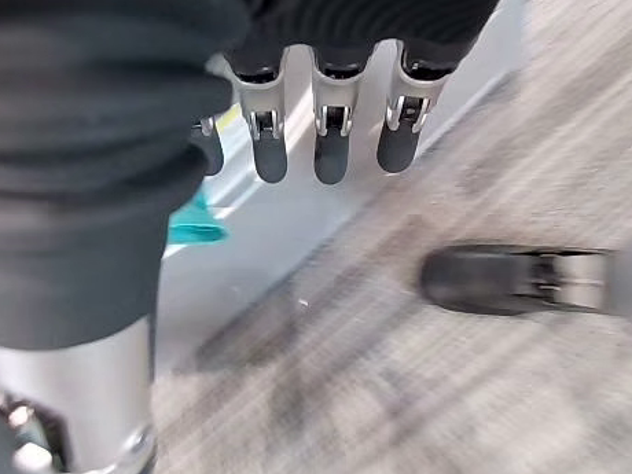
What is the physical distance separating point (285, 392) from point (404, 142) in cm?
38.0

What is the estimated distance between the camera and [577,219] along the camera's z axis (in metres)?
0.46

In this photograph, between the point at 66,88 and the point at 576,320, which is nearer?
the point at 66,88

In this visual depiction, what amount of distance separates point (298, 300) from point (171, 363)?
0.19 meters

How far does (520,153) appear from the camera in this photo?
0.49 metres

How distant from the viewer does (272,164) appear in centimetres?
19.5

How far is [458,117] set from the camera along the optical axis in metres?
0.52

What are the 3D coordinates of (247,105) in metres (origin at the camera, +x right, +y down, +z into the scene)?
(-0.026, -0.049, 0.166)

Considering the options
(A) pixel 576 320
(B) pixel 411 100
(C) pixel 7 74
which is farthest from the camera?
(A) pixel 576 320

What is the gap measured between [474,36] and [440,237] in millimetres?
409

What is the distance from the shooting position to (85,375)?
0.06 m

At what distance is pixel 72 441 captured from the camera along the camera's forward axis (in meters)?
0.07

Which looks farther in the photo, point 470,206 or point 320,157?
point 470,206

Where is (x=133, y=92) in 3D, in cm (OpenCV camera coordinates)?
(-2.0, -1.6, 4.8)

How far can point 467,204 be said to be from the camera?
490 mm

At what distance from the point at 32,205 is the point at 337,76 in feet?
0.38

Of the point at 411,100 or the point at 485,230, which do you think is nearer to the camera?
the point at 411,100

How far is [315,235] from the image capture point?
48.9cm

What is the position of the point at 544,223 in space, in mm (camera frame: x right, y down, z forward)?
(232, -13, 461)

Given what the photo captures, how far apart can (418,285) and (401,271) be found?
24 millimetres

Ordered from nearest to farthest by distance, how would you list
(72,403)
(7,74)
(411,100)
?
1. (7,74)
2. (72,403)
3. (411,100)

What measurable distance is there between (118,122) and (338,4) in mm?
43

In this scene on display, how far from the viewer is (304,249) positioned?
0.51 meters
